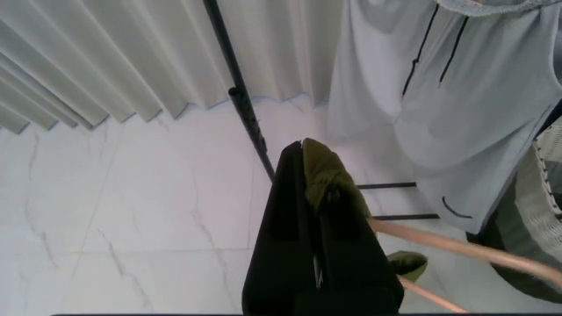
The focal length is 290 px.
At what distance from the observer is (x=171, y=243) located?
1.287m

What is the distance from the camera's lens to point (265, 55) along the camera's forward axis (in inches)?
52.15

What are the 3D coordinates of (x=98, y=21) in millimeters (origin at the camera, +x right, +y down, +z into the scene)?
(-728, -552, 1122)

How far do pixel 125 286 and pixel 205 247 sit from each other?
374 millimetres

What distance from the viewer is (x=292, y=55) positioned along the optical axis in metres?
1.345

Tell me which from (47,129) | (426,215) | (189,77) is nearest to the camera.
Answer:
(426,215)

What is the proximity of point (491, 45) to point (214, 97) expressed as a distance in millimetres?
1388

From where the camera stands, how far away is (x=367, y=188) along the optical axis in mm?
1254

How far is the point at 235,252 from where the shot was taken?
1.229m

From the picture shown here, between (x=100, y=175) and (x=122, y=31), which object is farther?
(x=100, y=175)

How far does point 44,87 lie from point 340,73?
59.97 inches

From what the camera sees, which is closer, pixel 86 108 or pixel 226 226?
pixel 226 226

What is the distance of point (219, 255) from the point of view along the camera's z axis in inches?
48.37

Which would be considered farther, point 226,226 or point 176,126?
point 176,126

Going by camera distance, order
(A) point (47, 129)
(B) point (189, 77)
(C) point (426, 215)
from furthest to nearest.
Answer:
(A) point (47, 129) > (B) point (189, 77) > (C) point (426, 215)

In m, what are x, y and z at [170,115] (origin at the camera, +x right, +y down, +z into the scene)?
(-0.622, -0.248, 1.607)

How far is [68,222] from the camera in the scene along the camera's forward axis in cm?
141.0

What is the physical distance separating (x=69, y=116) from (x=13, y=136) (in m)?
0.538

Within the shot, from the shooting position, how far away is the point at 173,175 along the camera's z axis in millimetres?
1466

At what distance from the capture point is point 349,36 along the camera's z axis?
67.5 centimetres

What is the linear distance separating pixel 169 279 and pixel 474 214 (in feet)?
3.762

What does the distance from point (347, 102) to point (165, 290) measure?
1.043m

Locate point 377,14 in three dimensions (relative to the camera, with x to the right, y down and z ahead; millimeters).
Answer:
(196, -293, 571)
